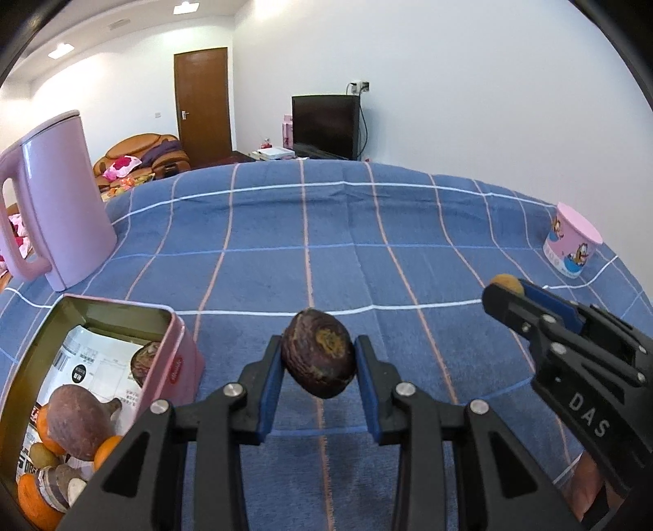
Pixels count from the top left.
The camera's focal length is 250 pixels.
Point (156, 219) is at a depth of 28.4 centimetres.
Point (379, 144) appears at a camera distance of 135.4 centimetres.
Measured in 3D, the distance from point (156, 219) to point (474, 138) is 123.0 centimetres.
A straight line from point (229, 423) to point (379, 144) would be 161.0 centimetres long.
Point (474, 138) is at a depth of 84.6 centimetres.
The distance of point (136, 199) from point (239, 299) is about 26.8 centimetres.
